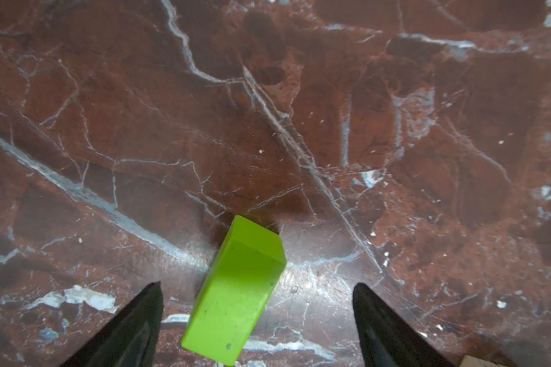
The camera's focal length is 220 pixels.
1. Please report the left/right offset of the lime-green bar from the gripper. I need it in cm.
left 0.4
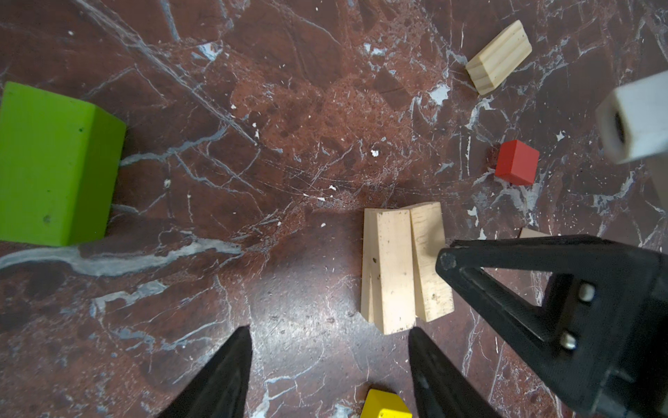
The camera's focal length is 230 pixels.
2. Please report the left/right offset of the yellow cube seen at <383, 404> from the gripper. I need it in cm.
right 3.8
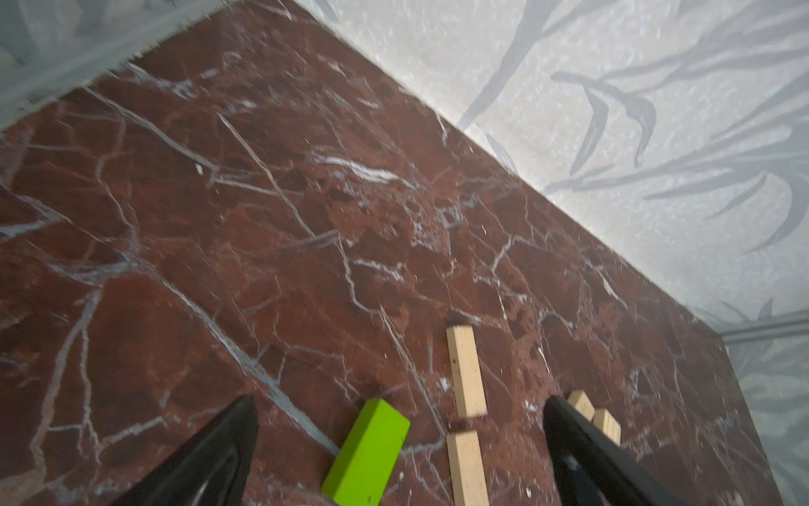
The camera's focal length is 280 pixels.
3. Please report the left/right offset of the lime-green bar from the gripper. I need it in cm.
left 2.6
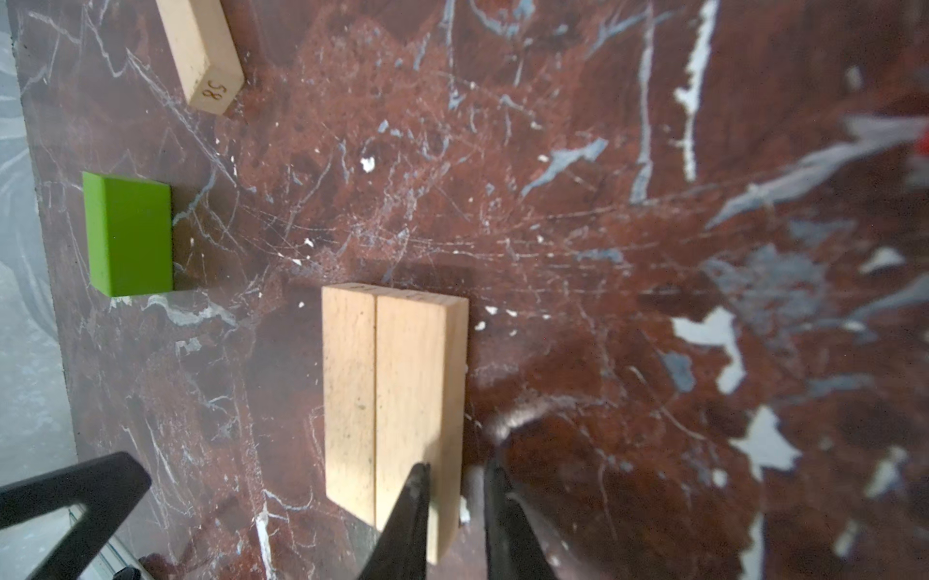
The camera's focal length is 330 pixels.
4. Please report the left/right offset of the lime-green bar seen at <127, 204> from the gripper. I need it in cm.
left 17.3
